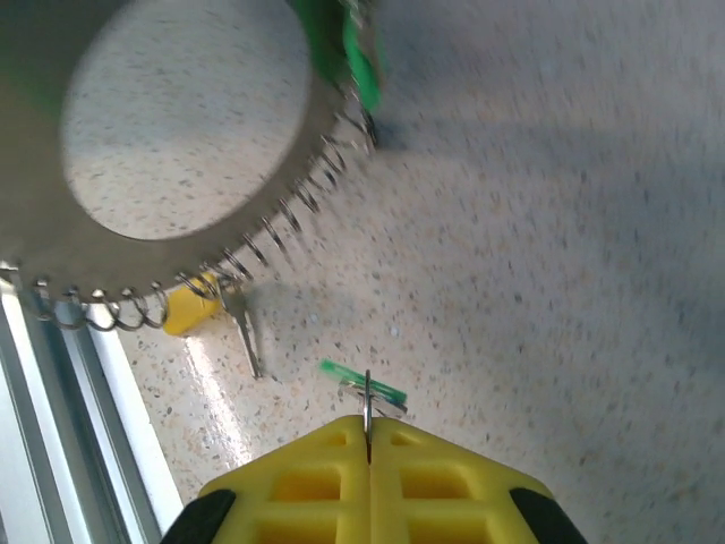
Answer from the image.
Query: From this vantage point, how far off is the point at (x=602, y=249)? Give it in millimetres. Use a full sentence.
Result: The z-distance from the camera to the point at (x=602, y=249) is 217 millimetres.
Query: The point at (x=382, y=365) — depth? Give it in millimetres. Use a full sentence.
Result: The camera is separated from the point at (x=382, y=365) by 214 millimetres.
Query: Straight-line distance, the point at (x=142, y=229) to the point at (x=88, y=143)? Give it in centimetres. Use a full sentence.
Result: From the point at (x=142, y=229) to the point at (x=88, y=143) it is 7.7 centimetres.
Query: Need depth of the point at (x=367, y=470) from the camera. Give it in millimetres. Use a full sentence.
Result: The point at (x=367, y=470) appears at a camera distance of 69 millimetres.
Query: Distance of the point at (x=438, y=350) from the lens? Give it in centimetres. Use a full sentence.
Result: From the lens, the point at (x=438, y=350) is about 21.3 centimetres away.
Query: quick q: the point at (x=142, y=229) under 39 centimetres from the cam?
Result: yes
